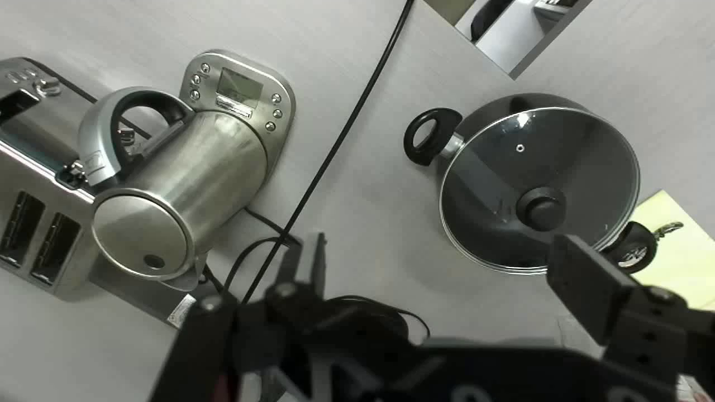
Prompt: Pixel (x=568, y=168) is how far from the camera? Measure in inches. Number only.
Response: 20.4

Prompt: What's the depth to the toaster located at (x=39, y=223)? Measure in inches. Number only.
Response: 23.9

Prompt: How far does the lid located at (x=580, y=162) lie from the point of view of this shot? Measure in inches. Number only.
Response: 20.2

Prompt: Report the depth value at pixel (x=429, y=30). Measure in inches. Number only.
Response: 21.9

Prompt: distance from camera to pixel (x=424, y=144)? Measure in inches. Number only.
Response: 20.8

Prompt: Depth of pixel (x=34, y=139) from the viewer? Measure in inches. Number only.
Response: 21.9

